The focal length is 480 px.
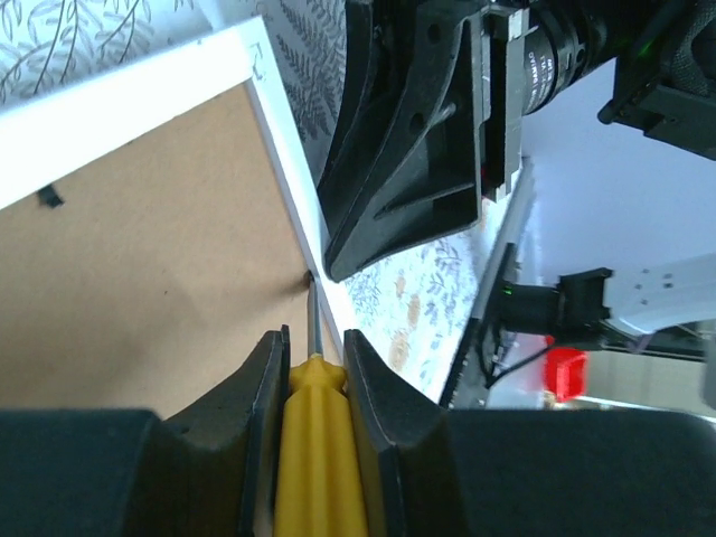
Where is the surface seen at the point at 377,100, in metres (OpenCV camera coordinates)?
(0.009, -0.077, 0.222)

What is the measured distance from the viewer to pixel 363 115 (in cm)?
22.2

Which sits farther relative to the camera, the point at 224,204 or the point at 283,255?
the point at 283,255

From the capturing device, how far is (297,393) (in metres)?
0.111

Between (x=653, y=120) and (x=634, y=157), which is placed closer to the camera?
(x=653, y=120)

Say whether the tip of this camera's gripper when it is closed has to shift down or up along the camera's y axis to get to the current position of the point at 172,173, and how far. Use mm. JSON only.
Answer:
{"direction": "up", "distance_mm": 51}

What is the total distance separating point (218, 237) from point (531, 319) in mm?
510

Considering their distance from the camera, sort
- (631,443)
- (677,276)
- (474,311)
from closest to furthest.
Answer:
(631,443) → (677,276) → (474,311)

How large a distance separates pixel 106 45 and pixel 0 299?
0.090m

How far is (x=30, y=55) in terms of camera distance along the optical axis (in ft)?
0.423

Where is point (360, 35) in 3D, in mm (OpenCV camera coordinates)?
(1, -103, 213)

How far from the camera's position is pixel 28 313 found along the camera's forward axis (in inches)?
4.44

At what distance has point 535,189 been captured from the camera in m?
0.862

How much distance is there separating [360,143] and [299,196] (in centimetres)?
4.4

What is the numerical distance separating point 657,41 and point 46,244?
0.275 m

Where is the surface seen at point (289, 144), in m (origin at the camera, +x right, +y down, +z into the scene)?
(-0.029, -0.051, 0.199)

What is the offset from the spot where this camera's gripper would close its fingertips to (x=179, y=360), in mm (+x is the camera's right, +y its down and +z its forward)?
(-48, 10, 8)

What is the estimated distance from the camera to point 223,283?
0.567 feet

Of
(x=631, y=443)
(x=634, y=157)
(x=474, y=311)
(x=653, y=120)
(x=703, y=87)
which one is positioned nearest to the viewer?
(x=631, y=443)

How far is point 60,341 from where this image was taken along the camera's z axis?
0.396 feet

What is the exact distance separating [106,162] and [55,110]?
1.9cm

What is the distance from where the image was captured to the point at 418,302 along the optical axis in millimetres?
405

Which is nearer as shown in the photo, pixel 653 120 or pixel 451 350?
pixel 653 120

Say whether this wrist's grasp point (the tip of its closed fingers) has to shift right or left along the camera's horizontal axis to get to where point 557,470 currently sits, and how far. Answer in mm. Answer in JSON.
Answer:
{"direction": "right", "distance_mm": 25}

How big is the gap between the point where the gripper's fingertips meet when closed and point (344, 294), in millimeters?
98

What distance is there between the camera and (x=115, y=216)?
13.3cm

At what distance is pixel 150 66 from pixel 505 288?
1.812ft
